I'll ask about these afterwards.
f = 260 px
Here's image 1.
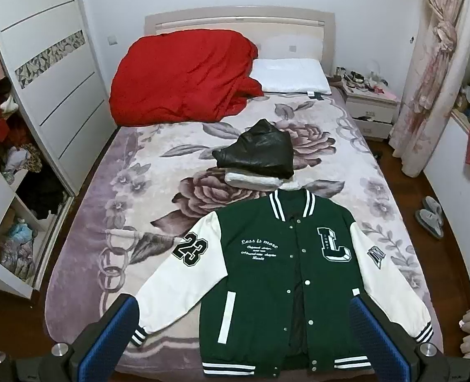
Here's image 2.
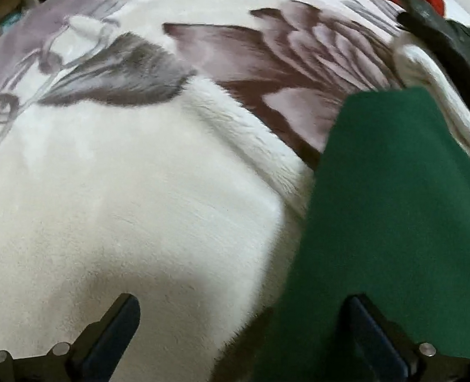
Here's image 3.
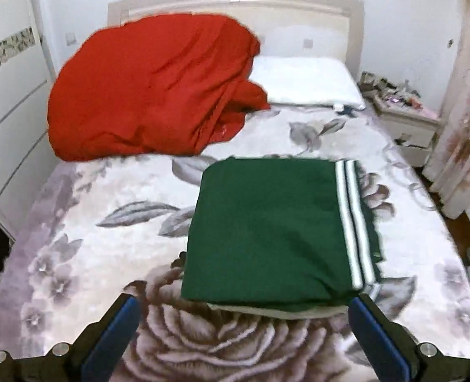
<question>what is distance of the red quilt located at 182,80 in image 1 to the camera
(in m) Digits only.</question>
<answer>1.242</answer>
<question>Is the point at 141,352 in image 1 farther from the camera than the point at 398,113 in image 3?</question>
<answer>Nope</answer>
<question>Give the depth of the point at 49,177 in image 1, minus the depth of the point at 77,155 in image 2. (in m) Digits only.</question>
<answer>1.162</answer>
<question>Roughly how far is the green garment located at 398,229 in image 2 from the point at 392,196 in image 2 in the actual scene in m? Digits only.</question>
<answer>0.019</answer>
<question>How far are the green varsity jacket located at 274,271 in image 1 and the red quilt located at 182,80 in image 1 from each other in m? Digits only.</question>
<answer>1.054</answer>
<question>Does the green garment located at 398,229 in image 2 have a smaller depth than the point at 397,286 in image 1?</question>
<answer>Yep</answer>
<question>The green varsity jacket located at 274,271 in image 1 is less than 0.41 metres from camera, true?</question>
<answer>Nope</answer>
